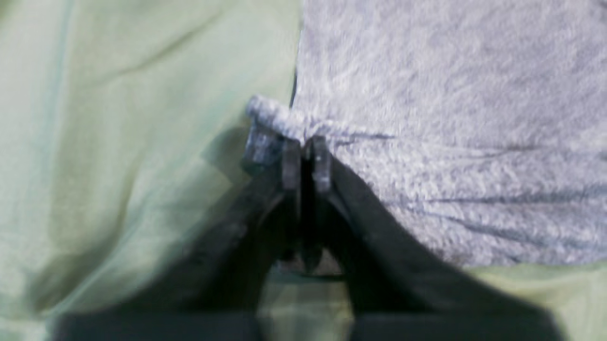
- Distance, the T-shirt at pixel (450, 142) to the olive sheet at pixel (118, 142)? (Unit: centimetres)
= 17.5
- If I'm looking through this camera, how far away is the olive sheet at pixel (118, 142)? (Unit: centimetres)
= 12.1
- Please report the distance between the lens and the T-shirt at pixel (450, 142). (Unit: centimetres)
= 15.0
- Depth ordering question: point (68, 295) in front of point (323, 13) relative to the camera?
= yes
